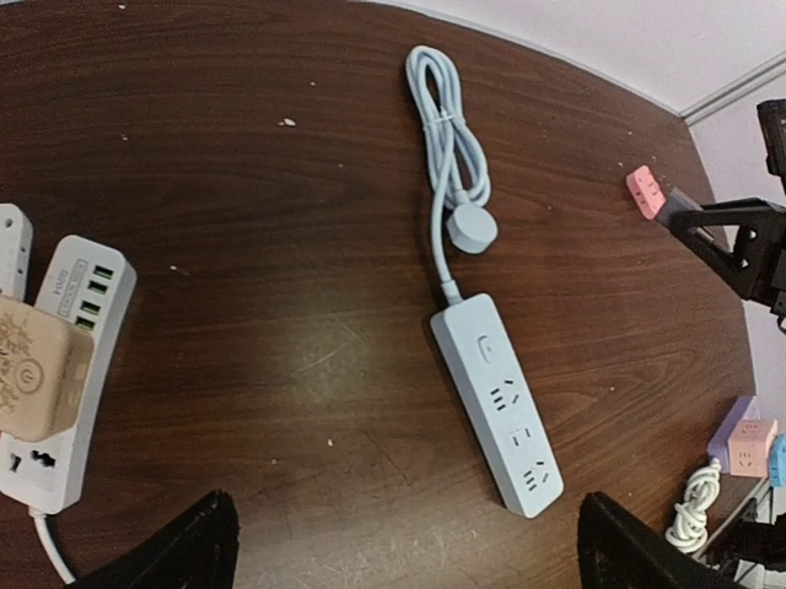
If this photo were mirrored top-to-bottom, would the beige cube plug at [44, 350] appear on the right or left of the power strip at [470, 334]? left
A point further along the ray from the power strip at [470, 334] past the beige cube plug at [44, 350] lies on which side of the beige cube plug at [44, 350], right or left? left
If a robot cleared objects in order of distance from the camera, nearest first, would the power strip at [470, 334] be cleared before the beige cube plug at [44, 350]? no
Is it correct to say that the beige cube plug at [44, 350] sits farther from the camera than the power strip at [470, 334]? no
